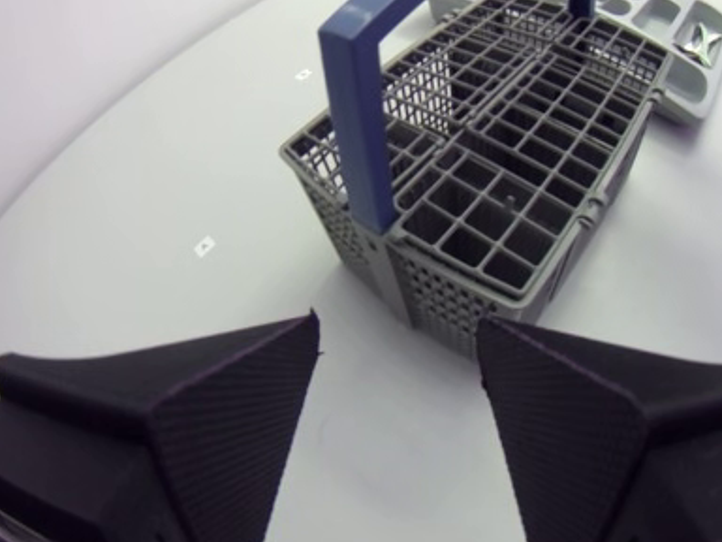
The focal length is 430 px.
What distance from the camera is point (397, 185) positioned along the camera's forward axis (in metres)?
0.182

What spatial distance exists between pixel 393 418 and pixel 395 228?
13.7cm

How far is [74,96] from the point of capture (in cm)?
48.9

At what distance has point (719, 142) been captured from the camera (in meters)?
0.287

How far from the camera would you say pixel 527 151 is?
186mm

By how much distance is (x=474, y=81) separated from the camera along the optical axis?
221 mm

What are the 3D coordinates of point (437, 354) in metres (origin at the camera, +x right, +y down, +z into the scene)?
(0.048, 0.055, 0.269)

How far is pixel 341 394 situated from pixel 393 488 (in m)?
0.070

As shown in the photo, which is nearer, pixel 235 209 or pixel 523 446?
pixel 523 446

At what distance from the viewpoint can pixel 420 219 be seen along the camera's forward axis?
0.177m

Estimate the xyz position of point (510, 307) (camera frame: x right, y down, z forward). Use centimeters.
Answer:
(5.5, 1.5, 15.1)

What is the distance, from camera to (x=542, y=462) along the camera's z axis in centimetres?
7.0

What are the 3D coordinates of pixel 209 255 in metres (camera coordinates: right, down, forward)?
(-0.130, -0.011, 0.350)

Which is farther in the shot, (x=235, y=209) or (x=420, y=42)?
(x=235, y=209)

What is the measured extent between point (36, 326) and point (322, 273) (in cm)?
32.8

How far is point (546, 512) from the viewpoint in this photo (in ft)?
0.223

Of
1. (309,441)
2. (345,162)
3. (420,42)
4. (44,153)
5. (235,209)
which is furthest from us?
(44,153)

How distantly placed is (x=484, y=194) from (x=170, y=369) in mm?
146

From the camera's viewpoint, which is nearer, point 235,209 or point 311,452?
point 311,452

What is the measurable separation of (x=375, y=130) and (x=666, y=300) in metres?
0.245

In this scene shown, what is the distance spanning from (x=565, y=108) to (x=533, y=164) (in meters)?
0.046

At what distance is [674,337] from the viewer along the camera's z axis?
23.0 cm

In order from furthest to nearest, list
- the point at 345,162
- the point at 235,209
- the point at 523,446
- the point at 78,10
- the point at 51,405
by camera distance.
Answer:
the point at 78,10 → the point at 235,209 → the point at 345,162 → the point at 523,446 → the point at 51,405
